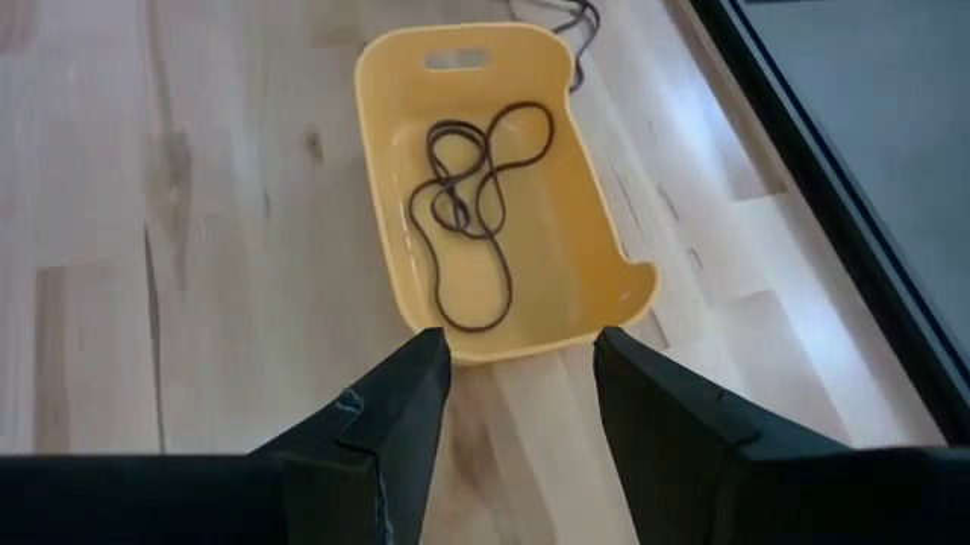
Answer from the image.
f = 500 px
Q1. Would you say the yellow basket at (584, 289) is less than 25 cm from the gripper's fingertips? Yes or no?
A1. Yes.

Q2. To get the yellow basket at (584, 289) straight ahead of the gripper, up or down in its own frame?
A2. Down.

